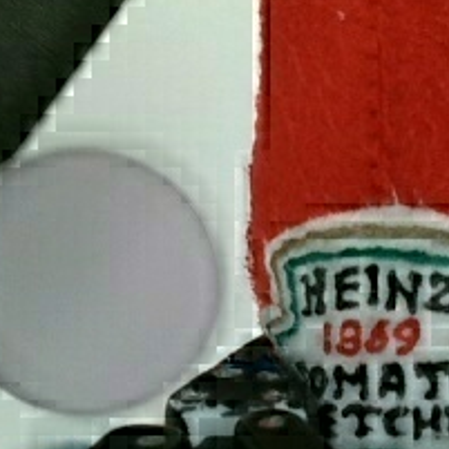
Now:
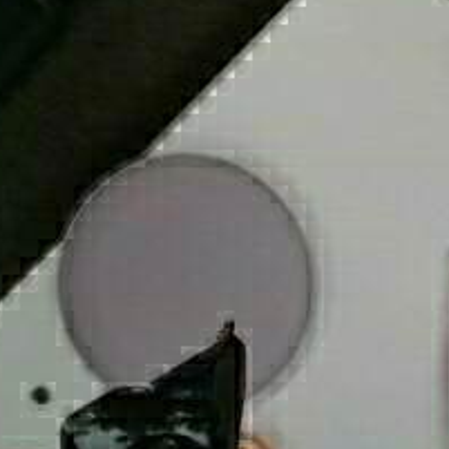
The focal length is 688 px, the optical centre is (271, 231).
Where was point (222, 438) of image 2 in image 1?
on the gripper
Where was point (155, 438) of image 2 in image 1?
on the gripper
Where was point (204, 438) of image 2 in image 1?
on the gripper
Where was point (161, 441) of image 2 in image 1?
on the gripper
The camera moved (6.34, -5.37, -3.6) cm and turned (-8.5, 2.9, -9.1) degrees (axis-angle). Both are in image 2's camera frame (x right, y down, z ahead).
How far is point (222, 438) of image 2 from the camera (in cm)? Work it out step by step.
Same point in image 1: it moves with the camera, so can't triangulate
Depth ≈ 11.5 cm
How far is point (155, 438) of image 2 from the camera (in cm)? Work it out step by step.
Same point in image 1: it moves with the camera, so can't triangulate
Depth ≈ 10.3 cm
